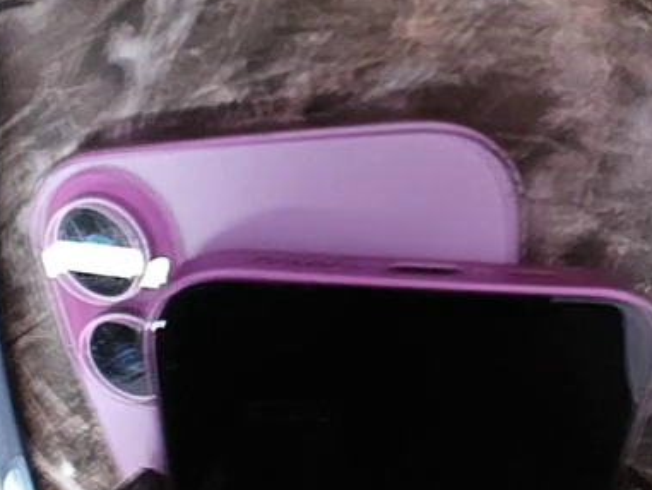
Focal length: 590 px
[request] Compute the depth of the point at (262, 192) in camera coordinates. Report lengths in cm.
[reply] About 7.4 centimetres.
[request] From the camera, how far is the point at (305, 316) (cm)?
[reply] About 7.5 centimetres.
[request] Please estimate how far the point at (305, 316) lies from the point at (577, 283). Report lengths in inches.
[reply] About 1.4 inches.
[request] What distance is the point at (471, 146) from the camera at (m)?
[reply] About 0.069 metres.
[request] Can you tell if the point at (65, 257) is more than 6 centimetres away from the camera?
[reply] Yes.
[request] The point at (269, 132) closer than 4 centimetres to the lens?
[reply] No.
